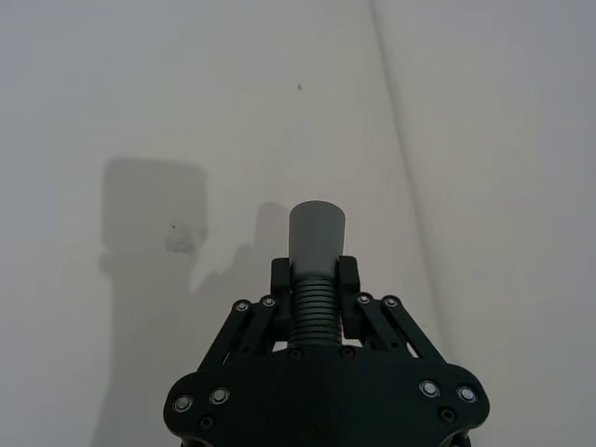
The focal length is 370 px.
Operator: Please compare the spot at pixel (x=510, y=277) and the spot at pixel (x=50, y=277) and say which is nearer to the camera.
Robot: the spot at pixel (x=50, y=277)
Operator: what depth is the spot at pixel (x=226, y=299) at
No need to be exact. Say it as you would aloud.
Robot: nine inches
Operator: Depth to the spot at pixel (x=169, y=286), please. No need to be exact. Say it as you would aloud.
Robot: eight inches
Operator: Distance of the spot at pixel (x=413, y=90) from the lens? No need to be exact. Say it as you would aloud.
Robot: seventeen inches
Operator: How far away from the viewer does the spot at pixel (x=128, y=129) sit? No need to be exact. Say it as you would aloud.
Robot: nine inches
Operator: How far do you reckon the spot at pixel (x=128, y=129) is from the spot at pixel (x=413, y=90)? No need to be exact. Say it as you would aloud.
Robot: fourteen inches
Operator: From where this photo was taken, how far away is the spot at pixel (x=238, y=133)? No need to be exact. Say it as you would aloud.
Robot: eleven inches
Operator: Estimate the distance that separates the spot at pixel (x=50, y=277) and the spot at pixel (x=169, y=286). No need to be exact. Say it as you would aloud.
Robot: two inches
